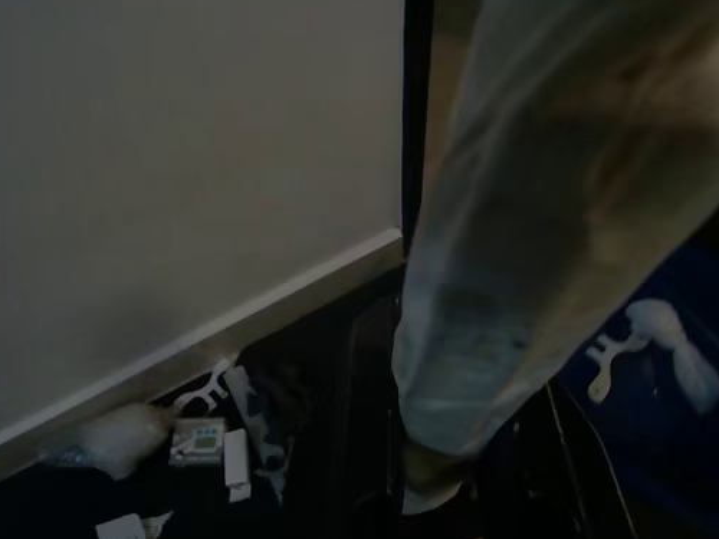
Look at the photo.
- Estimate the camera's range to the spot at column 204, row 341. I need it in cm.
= 54.7
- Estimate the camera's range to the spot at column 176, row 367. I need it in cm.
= 55.3
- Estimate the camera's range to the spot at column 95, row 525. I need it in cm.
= 51.1
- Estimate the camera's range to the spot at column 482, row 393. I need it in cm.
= 6.0
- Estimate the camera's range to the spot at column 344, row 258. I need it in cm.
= 57.6
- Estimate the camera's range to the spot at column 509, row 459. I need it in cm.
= 7.0
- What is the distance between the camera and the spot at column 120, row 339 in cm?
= 50.0
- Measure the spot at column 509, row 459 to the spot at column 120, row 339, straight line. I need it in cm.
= 48.2
